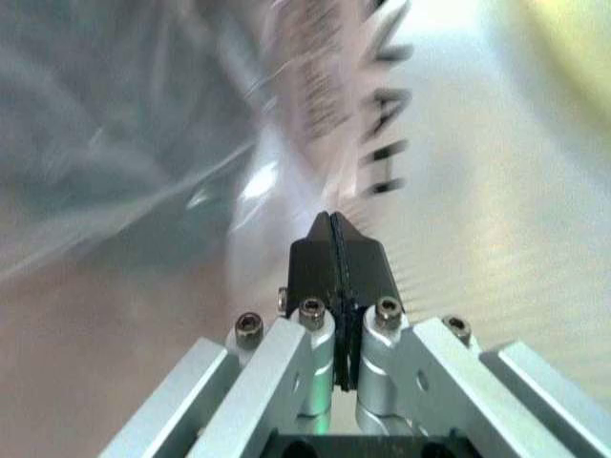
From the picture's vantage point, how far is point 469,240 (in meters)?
0.45

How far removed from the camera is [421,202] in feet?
1.52

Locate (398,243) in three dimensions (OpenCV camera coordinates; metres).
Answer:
(0.133, 0.013, 0.433)

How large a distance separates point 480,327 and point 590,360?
0.452ft

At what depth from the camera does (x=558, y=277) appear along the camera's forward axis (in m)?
0.43

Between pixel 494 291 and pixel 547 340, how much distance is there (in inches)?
2.93

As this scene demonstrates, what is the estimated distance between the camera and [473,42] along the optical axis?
0.56 metres

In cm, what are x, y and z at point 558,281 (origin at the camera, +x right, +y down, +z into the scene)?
(35.8, 5.2, 43.3)

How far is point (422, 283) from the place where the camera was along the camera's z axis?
0.41 metres

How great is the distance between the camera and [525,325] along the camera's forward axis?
0.40 m

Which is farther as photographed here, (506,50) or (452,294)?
(506,50)

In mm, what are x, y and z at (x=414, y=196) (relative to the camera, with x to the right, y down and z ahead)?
(167, -40, 465)

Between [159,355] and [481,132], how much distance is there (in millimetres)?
545

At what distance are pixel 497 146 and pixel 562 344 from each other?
246 mm

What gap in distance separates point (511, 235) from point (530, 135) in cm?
16.7

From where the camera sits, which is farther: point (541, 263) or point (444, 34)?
point (444, 34)

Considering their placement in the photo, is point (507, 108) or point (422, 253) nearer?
point (422, 253)

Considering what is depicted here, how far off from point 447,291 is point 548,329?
0.441 ft

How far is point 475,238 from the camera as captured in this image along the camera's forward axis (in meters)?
0.45

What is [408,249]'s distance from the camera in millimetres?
432

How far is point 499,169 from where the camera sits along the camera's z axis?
0.50 m
